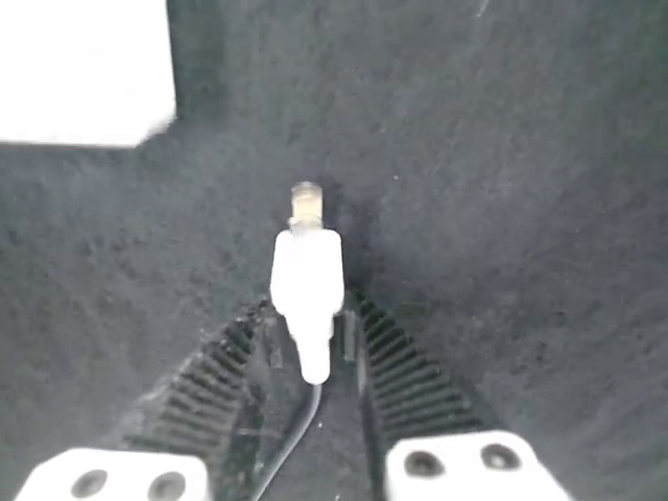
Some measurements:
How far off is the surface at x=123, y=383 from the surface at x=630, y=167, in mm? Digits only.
138
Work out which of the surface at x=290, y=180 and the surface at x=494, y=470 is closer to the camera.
surface at x=494, y=470
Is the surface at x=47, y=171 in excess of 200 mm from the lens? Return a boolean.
false
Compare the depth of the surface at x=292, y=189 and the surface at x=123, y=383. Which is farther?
surface at x=123, y=383
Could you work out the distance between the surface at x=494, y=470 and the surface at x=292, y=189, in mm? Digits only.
66
